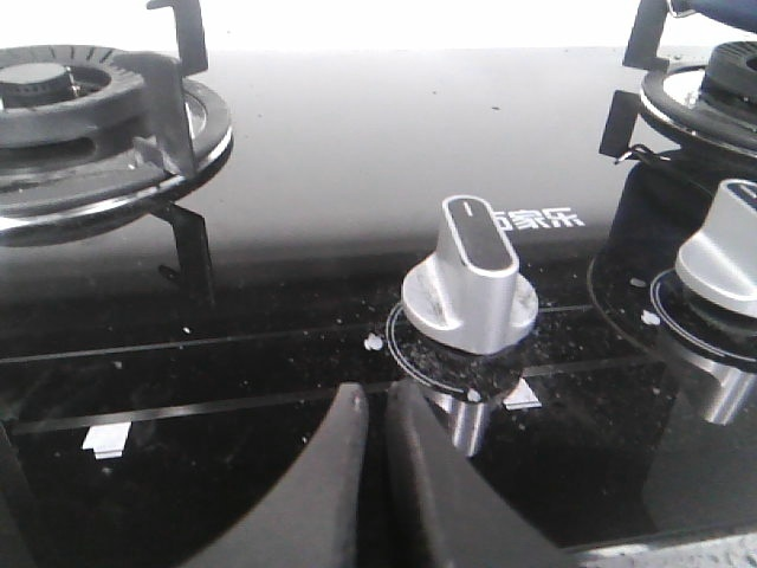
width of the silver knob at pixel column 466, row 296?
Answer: Roughly 1.5 inches
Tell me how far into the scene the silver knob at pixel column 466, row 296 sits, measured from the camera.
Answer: Roughly 6.4 inches
